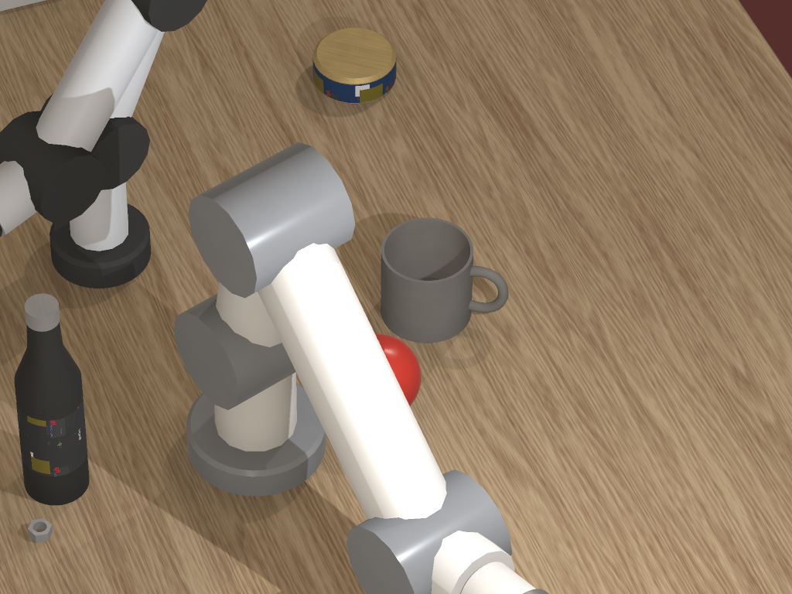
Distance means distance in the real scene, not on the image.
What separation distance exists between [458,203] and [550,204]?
91 mm

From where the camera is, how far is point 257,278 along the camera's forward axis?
10.199 ft

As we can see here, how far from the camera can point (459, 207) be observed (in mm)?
3629

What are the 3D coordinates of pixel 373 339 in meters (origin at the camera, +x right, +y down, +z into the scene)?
(-0.020, 0.037, 3.157)

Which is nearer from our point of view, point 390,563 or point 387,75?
point 390,563

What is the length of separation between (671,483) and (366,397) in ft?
1.235

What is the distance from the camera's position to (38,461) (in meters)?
3.312

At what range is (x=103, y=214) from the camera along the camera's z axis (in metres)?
3.499

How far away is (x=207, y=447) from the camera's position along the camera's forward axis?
11.013ft

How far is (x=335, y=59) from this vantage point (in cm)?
372.7

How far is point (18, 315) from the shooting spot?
138.60 inches

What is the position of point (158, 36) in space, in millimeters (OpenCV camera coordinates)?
(-220, -241, 3398)

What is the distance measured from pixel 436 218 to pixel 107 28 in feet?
1.222

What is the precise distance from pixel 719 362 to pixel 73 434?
62.9cm

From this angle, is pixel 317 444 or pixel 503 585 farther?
pixel 317 444

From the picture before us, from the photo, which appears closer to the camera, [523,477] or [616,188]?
[523,477]

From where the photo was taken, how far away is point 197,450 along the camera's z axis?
11.015ft
